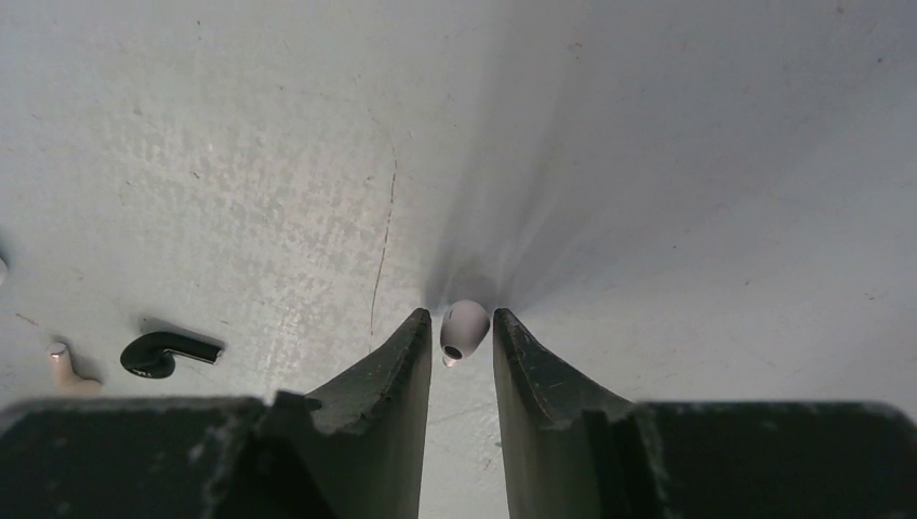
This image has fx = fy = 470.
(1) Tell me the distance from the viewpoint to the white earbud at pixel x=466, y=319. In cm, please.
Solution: around 14.3 cm
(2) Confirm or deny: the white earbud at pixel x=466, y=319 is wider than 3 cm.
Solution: no
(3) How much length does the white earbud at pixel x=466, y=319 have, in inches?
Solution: around 0.8 in
